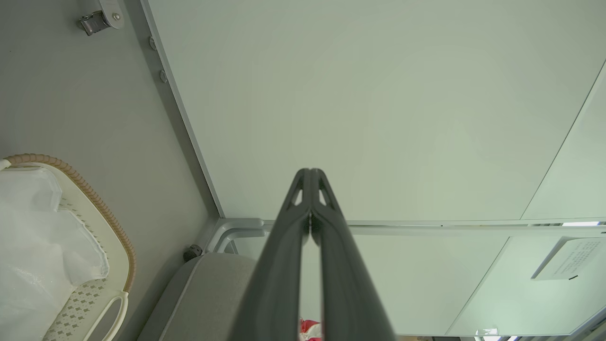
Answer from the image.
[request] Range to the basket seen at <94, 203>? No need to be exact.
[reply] The basket seen at <94, 203> sits about 14 inches away.
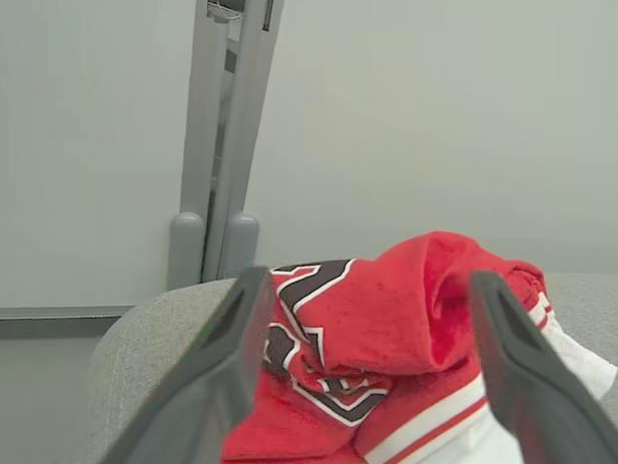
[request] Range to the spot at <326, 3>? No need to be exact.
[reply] The spot at <326, 3> sits about 21 inches away.
